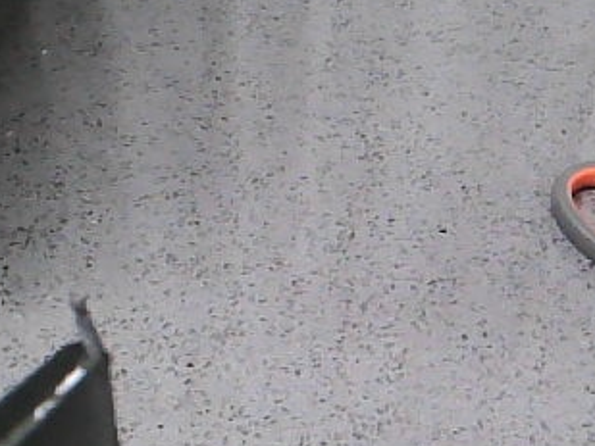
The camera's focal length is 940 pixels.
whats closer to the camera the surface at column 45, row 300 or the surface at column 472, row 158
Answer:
The surface at column 45, row 300
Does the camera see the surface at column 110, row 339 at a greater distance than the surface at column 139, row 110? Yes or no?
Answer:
No
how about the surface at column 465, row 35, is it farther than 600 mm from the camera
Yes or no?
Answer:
No
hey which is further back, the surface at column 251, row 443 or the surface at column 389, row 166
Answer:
The surface at column 389, row 166
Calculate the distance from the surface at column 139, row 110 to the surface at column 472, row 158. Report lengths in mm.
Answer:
141 mm
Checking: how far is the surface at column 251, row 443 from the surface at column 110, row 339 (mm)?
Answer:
61 mm
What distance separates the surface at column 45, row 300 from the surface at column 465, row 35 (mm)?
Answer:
232 mm
